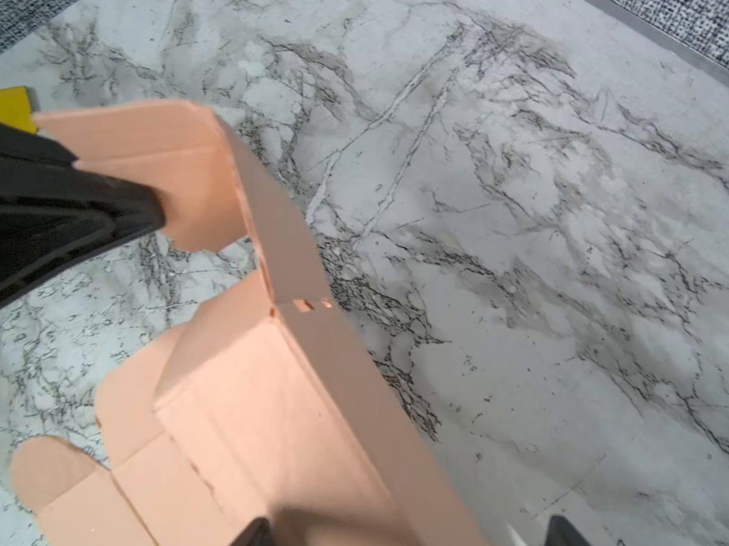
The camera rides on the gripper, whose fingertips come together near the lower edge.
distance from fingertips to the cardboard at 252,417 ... 48mm
